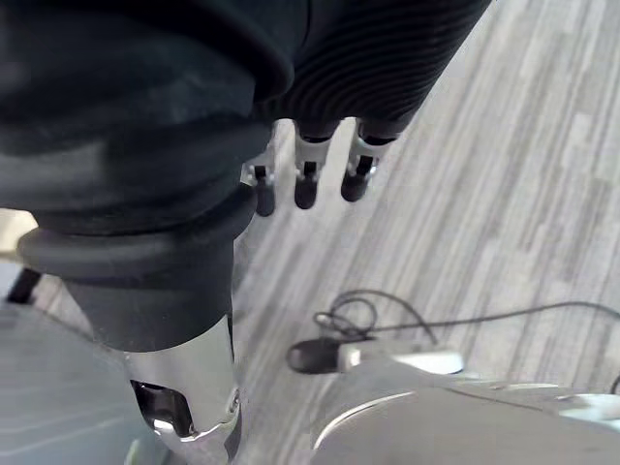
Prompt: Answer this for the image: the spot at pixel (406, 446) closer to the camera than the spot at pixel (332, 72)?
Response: no

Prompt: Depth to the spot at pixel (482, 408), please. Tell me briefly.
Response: Depth: 0.152 m.

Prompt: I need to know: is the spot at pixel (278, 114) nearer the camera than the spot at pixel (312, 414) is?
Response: yes

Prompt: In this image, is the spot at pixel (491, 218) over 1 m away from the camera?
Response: no

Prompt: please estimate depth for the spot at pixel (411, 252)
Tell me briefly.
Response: Estimated at 0.633 m.

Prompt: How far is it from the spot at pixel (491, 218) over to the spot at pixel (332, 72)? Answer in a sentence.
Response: I'd say 0.691 m.

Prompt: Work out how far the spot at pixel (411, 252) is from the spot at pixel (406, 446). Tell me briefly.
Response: Roughly 0.486 m in a straight line.

